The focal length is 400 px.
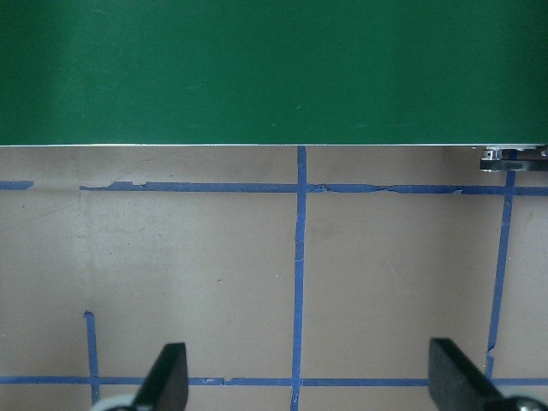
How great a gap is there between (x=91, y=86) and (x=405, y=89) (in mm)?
287

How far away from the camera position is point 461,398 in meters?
0.119

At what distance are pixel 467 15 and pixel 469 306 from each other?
31.9 centimetres

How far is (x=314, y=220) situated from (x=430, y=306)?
17.4cm

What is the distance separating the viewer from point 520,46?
36.2 centimetres

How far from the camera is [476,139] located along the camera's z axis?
1.213 ft

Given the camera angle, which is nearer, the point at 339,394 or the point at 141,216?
the point at 141,216

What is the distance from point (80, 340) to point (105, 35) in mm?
346

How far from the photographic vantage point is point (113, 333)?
47.5 cm

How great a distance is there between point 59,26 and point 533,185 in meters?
0.517

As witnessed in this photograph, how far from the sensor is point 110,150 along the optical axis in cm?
44.2

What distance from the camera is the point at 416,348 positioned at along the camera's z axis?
0.482 m

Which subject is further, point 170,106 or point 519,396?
point 519,396

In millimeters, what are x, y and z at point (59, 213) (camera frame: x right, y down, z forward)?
(-246, 9, 453)

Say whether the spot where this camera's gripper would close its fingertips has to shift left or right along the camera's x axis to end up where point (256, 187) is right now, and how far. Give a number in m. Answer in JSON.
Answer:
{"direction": "left", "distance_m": 0.034}

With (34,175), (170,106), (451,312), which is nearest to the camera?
(170,106)

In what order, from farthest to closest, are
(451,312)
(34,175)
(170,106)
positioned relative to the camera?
(451,312)
(34,175)
(170,106)

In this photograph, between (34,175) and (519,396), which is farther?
(519,396)

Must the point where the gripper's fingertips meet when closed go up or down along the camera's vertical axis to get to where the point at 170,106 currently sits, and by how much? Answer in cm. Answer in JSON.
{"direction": "up", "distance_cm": 14.8}

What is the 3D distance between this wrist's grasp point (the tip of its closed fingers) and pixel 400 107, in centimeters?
27.3

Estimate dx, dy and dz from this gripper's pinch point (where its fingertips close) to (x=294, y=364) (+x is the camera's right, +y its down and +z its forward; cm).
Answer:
(1.2, 13.5, 32.3)

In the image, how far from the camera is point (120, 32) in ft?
1.170

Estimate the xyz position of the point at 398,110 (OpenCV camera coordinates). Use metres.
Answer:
(0.113, -0.087, 0.366)

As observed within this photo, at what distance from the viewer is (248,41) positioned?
359 mm

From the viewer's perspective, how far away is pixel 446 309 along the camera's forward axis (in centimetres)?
47.5

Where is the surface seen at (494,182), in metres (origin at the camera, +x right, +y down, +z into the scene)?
(0.249, -0.026, 0.452)

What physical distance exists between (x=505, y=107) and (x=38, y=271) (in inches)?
20.72
